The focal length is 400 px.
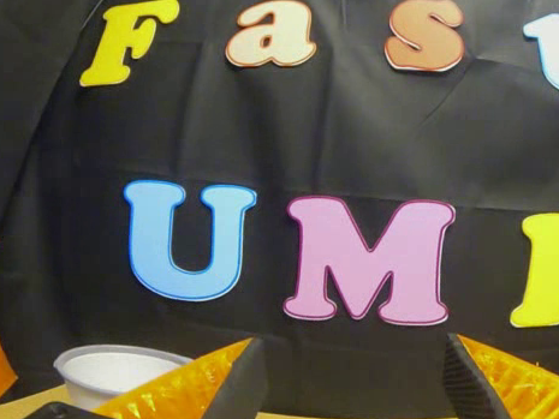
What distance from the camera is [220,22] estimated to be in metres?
0.93

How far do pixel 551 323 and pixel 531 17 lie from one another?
983 millimetres

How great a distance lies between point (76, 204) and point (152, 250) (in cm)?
25.2

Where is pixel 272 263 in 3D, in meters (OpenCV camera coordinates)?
(-0.017, 0.130, 0.807)

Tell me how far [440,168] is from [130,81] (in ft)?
2.65

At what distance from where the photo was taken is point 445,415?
0.72 m

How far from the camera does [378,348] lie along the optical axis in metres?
0.76

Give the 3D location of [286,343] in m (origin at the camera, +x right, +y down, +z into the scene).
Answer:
(0.005, 0.330, 0.789)

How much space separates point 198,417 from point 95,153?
3.049ft

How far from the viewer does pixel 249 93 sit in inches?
34.42

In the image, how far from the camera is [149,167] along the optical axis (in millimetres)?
861

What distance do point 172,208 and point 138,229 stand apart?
0.10 meters

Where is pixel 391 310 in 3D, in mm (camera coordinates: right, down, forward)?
(225, 244, 755)

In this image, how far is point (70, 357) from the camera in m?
0.52

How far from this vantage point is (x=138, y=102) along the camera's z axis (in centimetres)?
88.9

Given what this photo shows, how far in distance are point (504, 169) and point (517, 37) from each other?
46.6cm

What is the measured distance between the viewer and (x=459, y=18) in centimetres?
83.8

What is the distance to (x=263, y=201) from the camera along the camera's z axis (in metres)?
0.83
